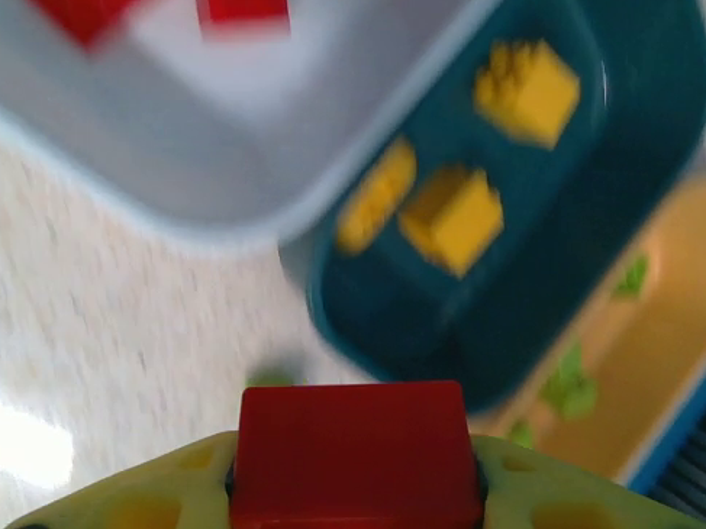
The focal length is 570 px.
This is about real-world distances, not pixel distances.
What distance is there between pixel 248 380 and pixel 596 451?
27.6cm

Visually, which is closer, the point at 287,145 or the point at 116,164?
the point at 116,164

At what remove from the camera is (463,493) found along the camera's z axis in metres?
0.072

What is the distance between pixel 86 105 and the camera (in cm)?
21.5

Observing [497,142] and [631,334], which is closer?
[497,142]

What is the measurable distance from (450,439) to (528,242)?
29.0 centimetres

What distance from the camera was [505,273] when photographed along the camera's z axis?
0.348m

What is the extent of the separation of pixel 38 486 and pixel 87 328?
0.081 metres

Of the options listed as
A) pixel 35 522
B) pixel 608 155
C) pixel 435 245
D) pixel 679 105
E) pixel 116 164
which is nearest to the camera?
pixel 35 522

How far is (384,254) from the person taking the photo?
0.311 metres

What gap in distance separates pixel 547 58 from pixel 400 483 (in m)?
0.264

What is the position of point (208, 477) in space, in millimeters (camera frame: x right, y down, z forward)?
(-19, 28, 74)

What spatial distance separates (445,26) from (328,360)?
0.604ft

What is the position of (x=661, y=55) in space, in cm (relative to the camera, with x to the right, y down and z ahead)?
(17.1, -11.5, 30.9)

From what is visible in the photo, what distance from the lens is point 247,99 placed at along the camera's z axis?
245mm

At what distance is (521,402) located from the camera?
305 mm

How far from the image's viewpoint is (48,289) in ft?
0.763

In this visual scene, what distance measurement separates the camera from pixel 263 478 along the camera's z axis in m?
0.072

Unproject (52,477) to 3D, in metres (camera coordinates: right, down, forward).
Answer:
(-0.140, 0.099, 0.260)

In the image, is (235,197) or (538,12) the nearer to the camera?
(235,197)

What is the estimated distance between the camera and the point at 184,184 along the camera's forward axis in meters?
0.233

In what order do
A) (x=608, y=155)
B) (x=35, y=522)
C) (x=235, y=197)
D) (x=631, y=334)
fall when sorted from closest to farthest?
(x=35, y=522) < (x=235, y=197) < (x=608, y=155) < (x=631, y=334)

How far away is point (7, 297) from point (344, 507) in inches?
8.22
